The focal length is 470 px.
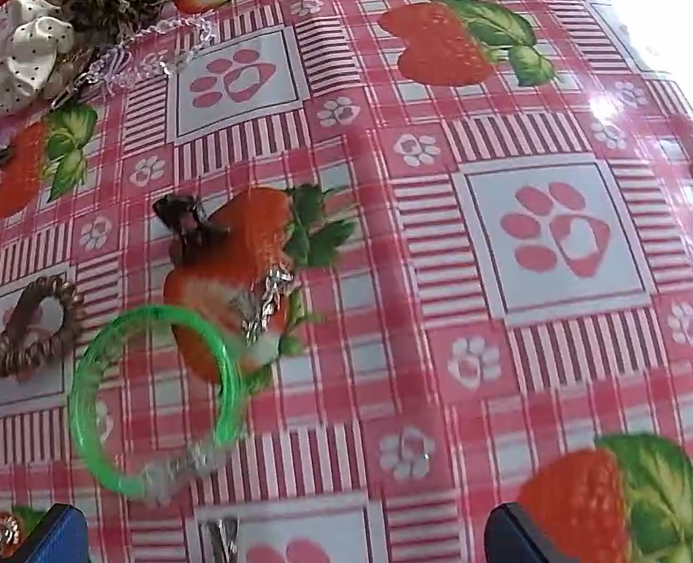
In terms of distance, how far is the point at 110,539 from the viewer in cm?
15.5

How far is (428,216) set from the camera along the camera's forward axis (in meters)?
0.189

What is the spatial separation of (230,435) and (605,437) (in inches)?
5.43

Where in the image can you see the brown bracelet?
[37,327]

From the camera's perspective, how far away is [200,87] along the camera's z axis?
23.8 cm

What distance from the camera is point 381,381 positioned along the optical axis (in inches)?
6.58

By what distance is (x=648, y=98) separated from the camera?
0.675 feet

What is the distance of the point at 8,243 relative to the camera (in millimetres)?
221

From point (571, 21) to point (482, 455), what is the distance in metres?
0.249

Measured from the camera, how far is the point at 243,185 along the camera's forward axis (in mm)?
206

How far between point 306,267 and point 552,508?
131 millimetres

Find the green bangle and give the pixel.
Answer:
(156, 400)

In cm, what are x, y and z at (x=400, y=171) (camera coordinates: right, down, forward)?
(2.3, -4.7, 19.8)

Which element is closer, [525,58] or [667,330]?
[667,330]

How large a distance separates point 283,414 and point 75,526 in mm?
91

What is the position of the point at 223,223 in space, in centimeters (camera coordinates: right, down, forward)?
(-5.2, -2.6, 20.0)

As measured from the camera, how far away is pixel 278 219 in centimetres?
19.8

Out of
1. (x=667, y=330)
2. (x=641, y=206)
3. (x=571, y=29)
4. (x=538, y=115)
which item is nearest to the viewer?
(x=667, y=330)

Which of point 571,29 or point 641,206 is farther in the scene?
point 571,29
